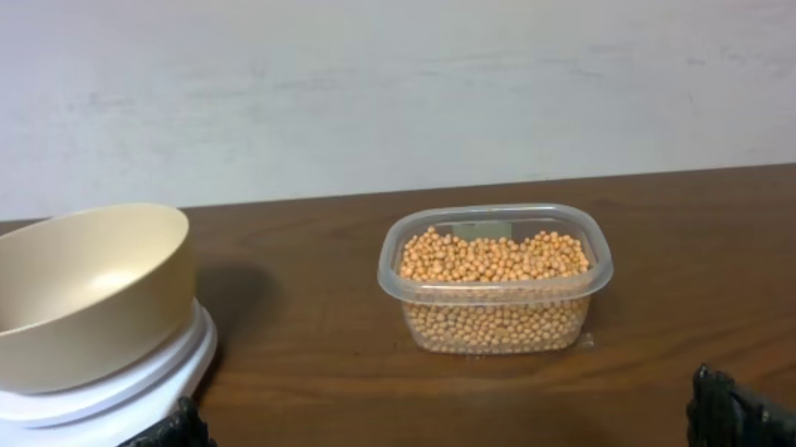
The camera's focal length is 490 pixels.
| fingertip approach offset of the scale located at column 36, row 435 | 15 centimetres |
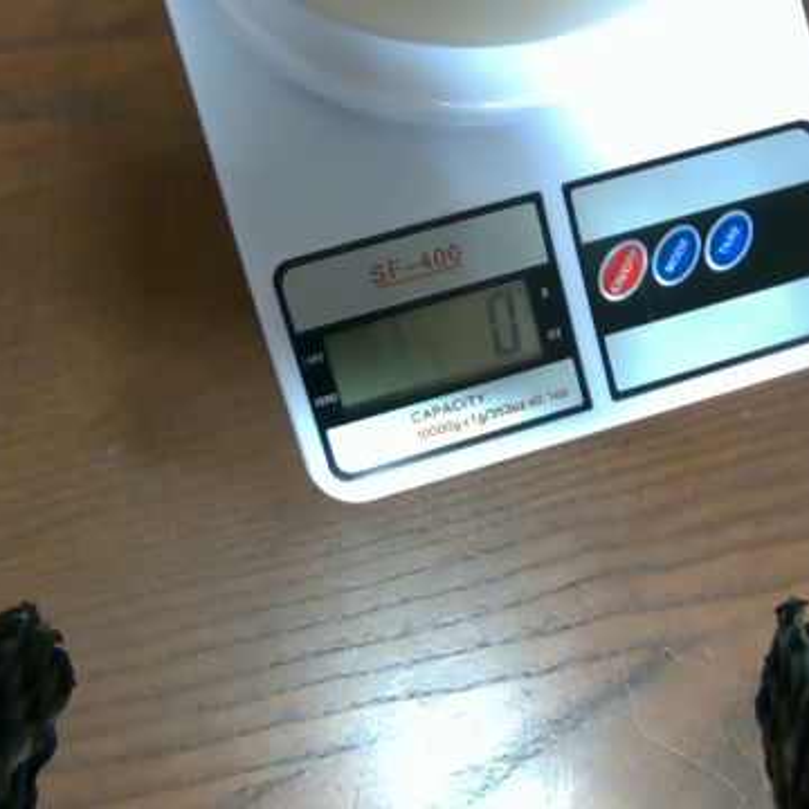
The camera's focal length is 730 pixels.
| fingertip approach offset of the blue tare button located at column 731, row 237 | 11 centimetres |
